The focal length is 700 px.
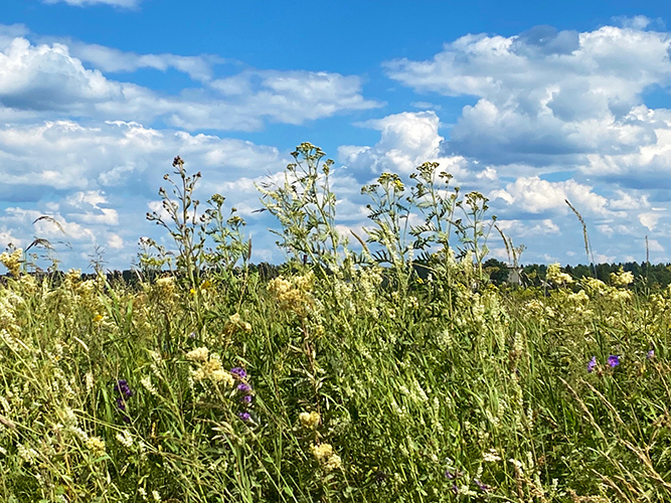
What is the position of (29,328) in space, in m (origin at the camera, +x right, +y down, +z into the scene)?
(-1.66, 0.42, 3.73)

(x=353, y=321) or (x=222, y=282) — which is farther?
(x=222, y=282)

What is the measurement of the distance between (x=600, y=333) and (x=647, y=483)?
147 cm

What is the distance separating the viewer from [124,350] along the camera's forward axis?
3830mm

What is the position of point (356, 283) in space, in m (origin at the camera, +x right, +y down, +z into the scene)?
(0.10, 0.15, 3.38)

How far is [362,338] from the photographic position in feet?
10.2

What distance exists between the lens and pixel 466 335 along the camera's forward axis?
328 centimetres

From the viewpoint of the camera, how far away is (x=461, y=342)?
325 centimetres

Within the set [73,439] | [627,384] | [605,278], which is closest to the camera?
[73,439]

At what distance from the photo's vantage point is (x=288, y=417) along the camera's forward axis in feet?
9.25

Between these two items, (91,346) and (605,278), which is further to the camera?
(605,278)

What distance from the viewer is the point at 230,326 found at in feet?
10.6

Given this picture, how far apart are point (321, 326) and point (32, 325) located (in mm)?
2130

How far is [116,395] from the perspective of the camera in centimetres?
348

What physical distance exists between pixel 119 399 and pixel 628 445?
2398 millimetres

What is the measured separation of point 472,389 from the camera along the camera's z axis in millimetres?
2969

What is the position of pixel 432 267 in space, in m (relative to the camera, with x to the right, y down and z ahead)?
(0.52, 0.08, 3.81)

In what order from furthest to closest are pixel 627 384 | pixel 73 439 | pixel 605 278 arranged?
pixel 605 278, pixel 627 384, pixel 73 439

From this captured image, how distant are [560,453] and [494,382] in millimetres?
588

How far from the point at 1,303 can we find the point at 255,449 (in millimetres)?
1292

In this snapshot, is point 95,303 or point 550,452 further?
point 95,303

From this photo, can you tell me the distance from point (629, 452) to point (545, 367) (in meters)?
0.92

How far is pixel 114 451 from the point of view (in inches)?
117
